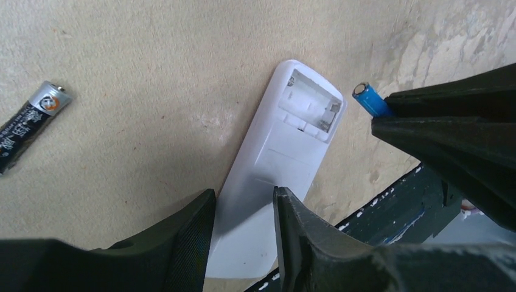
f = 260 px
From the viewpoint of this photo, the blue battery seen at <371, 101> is 0.139m away.
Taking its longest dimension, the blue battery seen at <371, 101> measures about 0.023m.
